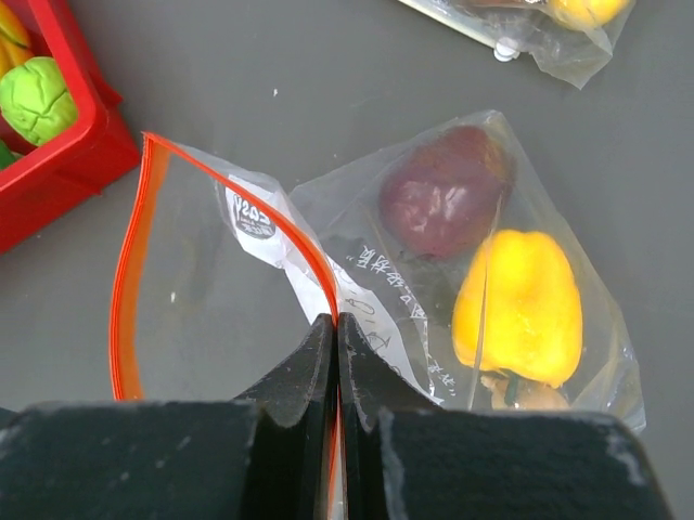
What's the distance from my viewpoint to the bag @ x=218, y=326, in centimeters?
About 32.5 centimetres
does pixel x=549, y=191 sit further than 13 centimetres away from the lens
True or false?
True
Judging from the image, how far is the bag @ x=218, y=326 from pixel x=281, y=325, in centimeters?
About 5.0 centimetres
Report the depth value at pixel x=682, y=244. Measure in centimeters.
About 28.0 centimetres
Of pixel x=627, y=334 and pixel x=332, y=91, which sits deeper in the scene?
Pixel x=332, y=91
Estimate the camera's range to pixel x=513, y=17. Measure in centimeters.
About 30.3 centimetres
